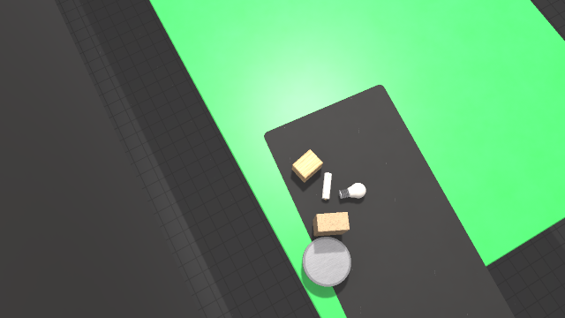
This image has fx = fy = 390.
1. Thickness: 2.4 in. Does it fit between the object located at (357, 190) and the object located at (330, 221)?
No.
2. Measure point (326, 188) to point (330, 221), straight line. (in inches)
About 4.1 in.
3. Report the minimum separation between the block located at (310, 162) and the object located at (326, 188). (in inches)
About 0.5 in.
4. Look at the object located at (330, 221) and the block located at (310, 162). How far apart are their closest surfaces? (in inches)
About 2.9 in.
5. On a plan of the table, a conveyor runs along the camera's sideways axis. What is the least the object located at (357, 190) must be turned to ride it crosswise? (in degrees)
About 78 degrees.
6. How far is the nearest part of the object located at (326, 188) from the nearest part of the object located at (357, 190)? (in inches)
About 0.6 in.
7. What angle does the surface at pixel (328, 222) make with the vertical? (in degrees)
About 90 degrees.
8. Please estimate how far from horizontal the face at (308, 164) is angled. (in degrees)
About 0 degrees.
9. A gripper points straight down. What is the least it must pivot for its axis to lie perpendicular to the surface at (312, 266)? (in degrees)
About 0 degrees.
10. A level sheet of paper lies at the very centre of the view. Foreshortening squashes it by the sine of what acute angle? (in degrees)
About 74 degrees.
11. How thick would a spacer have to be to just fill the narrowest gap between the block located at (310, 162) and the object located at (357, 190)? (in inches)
About 2.2 in.
